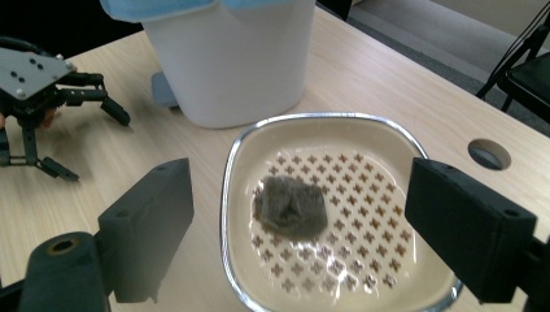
In terms of distance from the camera, by what margin does the surface at (212,295) exceed the surface at (369,168)? (in m)
0.041 metres.
Estimate the distance between the camera and the surface at (158,77). (in m)
0.398 metres.
Which is further into the scene, the surface at (21,83) or the surface at (479,64)?
The surface at (479,64).
I need the actual distance from the surface at (158,77) to the surface at (212,295), not the on-screen one. (in m)
0.296 metres.
please estimate depth for the surface at (506,40)
(in m)
1.461 metres.
Can you estimate how far the surface at (21,83) is from the surface at (337,295)? (in m)
0.343 metres.
